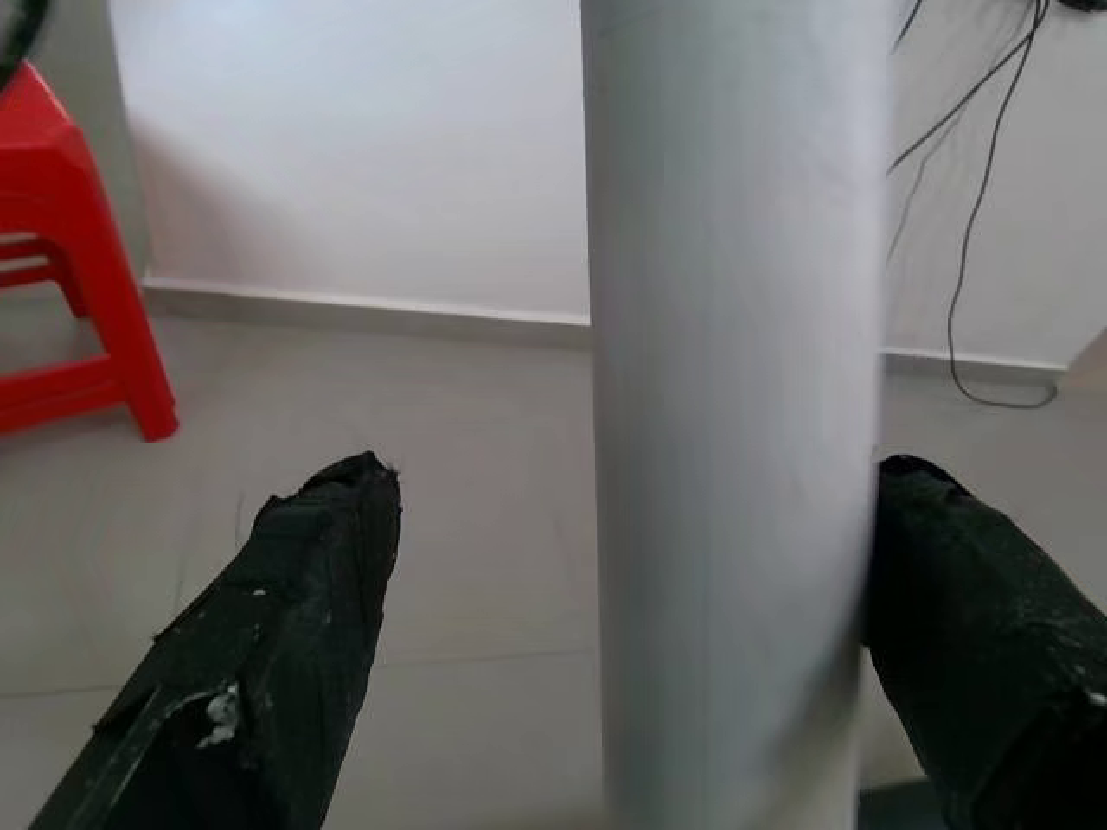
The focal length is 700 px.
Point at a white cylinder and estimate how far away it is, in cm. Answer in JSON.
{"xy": [735, 111], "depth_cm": 6.8}
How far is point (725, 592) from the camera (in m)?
0.077
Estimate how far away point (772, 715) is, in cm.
8.0
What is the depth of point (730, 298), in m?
0.072
